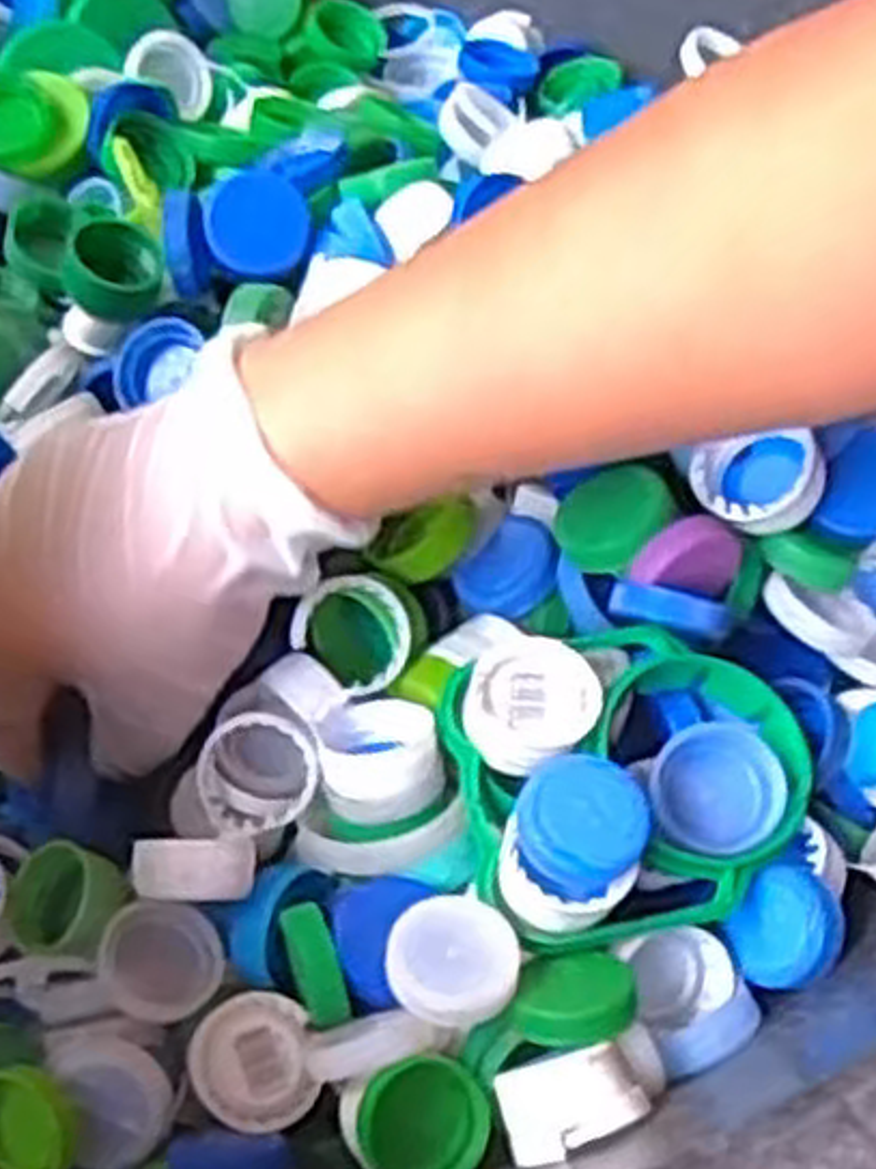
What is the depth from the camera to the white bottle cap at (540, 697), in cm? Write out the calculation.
Edge pixels: (460, 706), (604, 706)
True size parallel to the image plane ≈ 3.6 cm
Apparent size = 604 - 460 = 144 px
Focal length ≈ 1550 px
Distance from the camera = focal length · true size / apparent size = 1550 · 3.6 / 144 = 38.8 cm
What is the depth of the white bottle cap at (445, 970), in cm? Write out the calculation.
Edge pixels: (384, 962), (522, 962)
True size parallel to the image plane ≈ 3.3 cm
Apparent size = 522 - 384 = 138 px
Distance from the camera = focal length · true size / apparent size = 1550 · 3.3 / 138 = 37.1 cm
